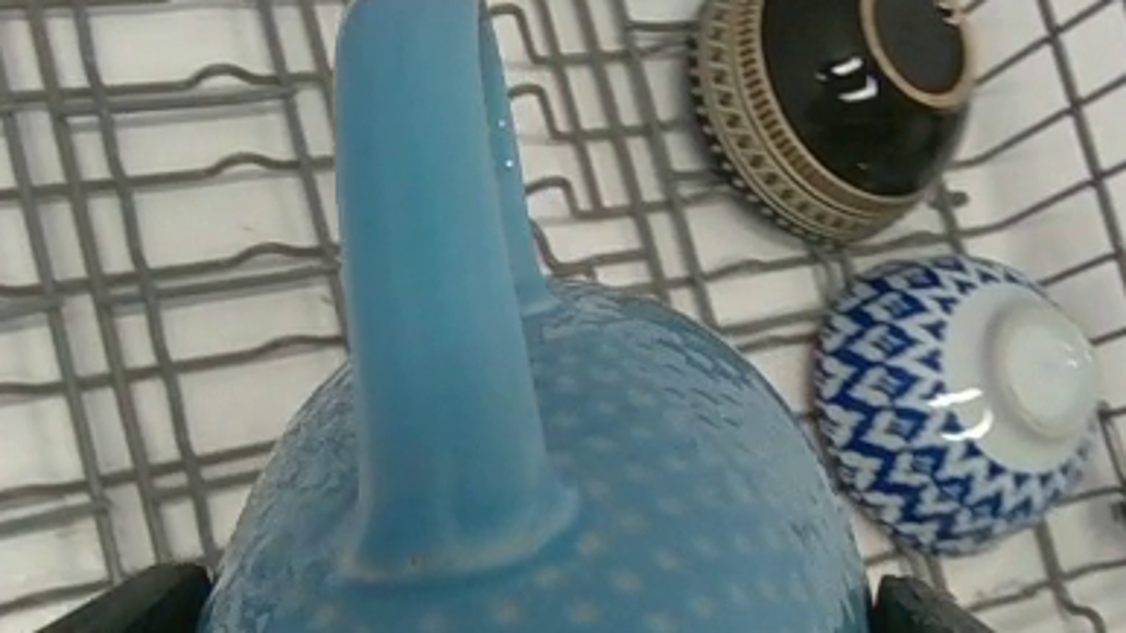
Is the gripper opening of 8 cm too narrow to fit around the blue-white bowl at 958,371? yes
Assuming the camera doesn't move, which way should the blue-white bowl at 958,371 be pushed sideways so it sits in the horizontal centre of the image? left
